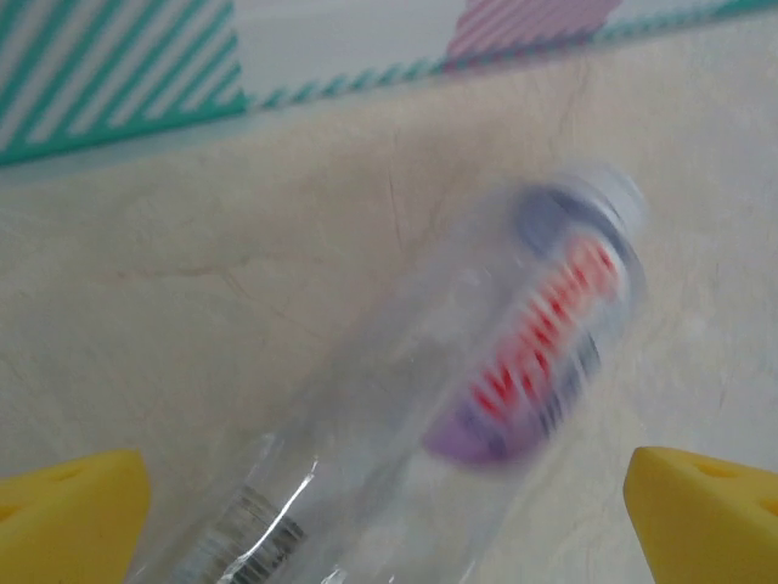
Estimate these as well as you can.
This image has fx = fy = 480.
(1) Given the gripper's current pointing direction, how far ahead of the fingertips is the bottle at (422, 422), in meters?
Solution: 0.045 m
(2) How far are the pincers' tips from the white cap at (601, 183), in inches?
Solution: 5.9 in
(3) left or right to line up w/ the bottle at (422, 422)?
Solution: right
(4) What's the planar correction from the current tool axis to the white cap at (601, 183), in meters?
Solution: 0.086 m right, then 0.030 m up
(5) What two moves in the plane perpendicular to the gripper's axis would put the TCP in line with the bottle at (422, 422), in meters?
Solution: 0.012 m right, then 0.027 m down
